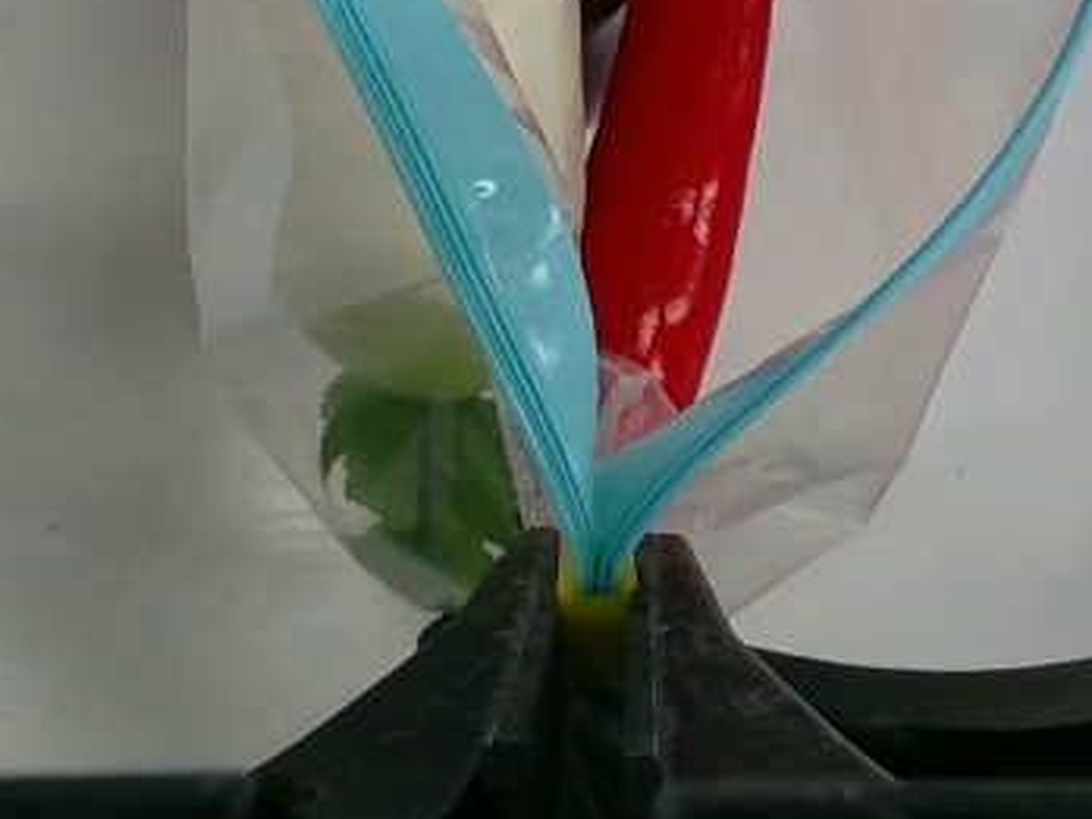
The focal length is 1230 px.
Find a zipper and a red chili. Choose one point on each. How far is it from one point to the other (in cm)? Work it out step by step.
Zipper: pixel (393, 92), depth: about 12.9 cm
Red chili: pixel (691, 61), depth: about 20.8 cm
Gap in the image plane: about 4.3 cm
Depth gap = 20.8 - 12.9 = 7.9 cm
Total distance = sqrt(gap in the image plane^2 + depth gap^2) = sqrt(4.3^2 + 7.9^2) = 9.0 cm
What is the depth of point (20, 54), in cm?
22.3
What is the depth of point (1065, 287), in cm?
50.0
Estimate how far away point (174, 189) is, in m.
0.246
